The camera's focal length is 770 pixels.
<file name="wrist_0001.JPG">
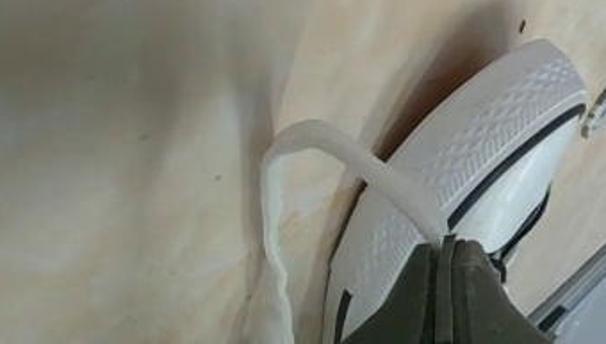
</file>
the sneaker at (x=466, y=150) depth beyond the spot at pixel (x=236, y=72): 5 cm
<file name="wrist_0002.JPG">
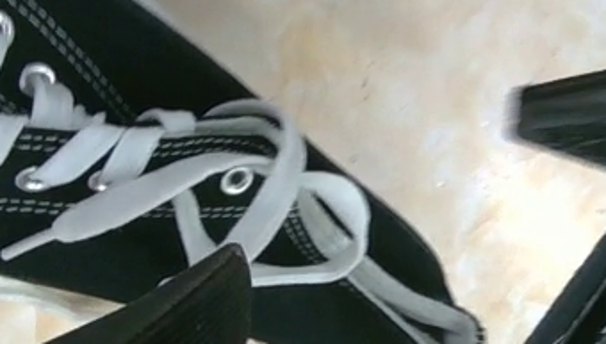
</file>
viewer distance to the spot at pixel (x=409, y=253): 27 cm
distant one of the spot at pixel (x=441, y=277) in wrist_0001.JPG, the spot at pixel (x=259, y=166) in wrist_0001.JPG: the spot at pixel (x=259, y=166) in wrist_0001.JPG
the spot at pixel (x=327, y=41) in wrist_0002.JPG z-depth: 28 cm
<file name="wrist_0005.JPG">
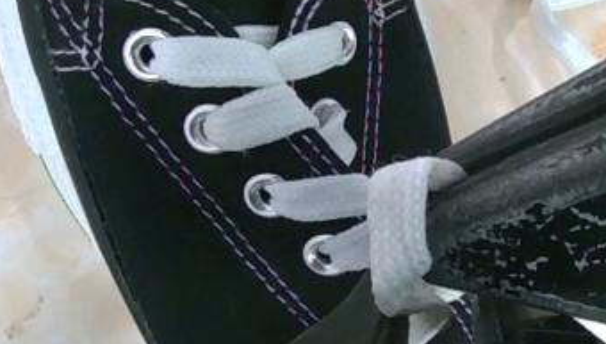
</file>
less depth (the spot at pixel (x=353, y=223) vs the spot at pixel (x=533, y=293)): the spot at pixel (x=533, y=293)
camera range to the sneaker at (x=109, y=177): 16 cm
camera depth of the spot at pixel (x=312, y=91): 17 cm
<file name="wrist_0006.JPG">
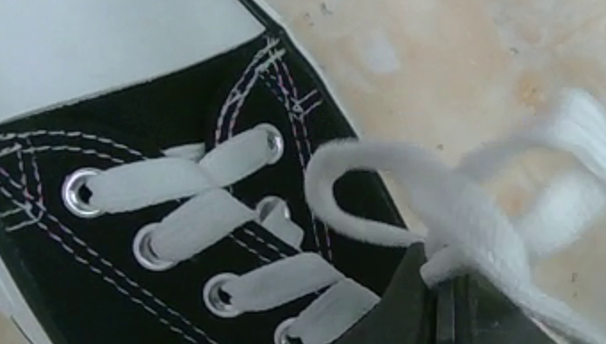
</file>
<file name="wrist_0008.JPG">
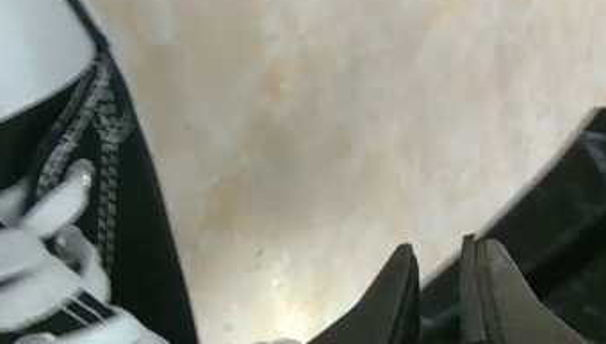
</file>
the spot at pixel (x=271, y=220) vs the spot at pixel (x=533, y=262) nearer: the spot at pixel (x=533, y=262)
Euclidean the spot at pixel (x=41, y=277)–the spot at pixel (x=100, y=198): 3 cm
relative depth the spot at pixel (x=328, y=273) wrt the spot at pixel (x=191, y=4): 8 cm
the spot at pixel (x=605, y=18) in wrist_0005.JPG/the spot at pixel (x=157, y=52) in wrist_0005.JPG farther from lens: the spot at pixel (x=605, y=18) in wrist_0005.JPG
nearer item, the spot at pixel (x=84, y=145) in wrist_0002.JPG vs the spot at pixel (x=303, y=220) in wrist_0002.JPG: the spot at pixel (x=84, y=145) in wrist_0002.JPG
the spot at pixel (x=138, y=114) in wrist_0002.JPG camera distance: 23 cm
